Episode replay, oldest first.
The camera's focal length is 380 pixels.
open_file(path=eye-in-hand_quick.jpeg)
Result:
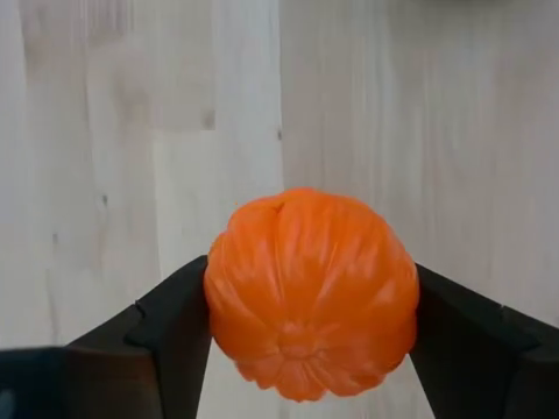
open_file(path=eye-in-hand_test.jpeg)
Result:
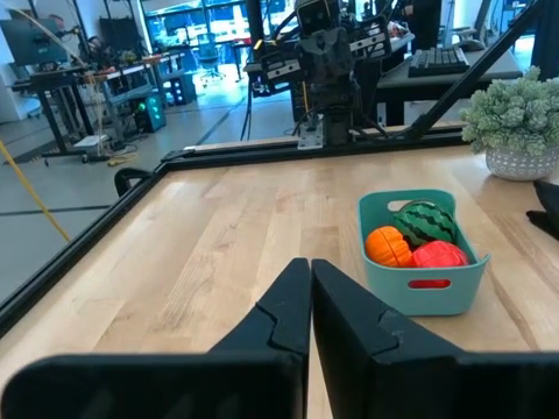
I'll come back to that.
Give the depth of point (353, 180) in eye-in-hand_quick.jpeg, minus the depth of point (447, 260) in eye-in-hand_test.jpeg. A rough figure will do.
-69 mm.
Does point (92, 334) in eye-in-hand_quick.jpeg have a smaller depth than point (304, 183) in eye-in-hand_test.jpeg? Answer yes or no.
Yes.
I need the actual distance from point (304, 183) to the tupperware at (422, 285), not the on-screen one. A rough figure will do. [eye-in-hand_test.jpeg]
353 mm.
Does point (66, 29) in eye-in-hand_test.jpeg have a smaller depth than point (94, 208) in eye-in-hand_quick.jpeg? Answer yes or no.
No.
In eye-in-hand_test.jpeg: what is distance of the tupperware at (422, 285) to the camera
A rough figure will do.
319 mm.
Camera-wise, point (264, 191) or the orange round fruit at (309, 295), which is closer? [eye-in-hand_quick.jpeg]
The orange round fruit at (309, 295).
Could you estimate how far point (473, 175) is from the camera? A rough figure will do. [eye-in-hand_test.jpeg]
583 mm.
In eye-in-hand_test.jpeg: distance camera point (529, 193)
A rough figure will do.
505 mm.
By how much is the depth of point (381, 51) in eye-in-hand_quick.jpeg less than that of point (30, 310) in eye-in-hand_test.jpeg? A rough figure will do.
167 mm.
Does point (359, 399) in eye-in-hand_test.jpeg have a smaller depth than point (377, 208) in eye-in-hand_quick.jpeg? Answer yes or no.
Yes.
